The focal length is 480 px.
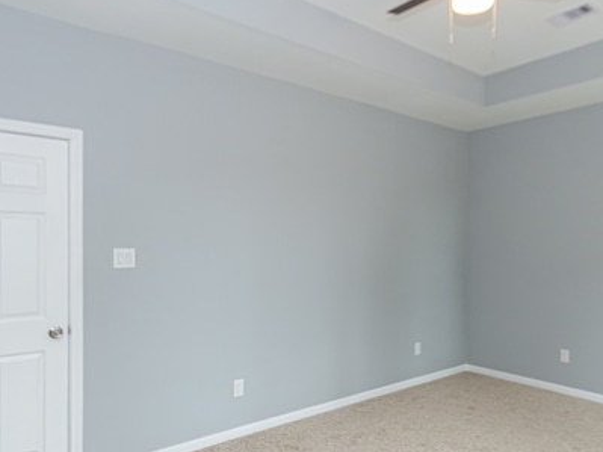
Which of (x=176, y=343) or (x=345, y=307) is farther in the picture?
(x=345, y=307)

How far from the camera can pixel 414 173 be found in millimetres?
4733

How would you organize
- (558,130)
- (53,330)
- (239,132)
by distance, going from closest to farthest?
(53,330) < (239,132) < (558,130)

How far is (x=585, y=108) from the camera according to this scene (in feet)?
13.6

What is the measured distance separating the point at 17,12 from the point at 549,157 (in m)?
4.26

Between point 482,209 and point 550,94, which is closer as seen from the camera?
point 550,94

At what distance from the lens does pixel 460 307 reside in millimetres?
5062

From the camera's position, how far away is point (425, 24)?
3.35m

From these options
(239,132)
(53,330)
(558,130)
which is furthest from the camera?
(558,130)

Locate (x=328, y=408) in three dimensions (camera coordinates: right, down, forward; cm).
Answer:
(24, 155, 400)

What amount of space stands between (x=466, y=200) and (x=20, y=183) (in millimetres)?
4076

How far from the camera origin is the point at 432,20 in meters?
3.28

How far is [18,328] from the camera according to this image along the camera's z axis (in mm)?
2838

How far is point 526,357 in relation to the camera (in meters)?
4.53

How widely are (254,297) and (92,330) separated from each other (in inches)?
43.1

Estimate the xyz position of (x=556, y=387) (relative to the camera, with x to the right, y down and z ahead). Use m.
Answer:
(2.44, 1.55, 4.25)

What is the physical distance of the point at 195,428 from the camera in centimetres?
335

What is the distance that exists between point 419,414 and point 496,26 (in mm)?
3062

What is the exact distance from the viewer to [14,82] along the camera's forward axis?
2.85 meters

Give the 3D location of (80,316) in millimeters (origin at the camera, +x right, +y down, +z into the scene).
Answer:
(-1273, 537, 2973)

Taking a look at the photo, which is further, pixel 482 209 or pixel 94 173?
pixel 482 209

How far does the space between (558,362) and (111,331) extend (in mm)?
3852

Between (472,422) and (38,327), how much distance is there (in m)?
3.06
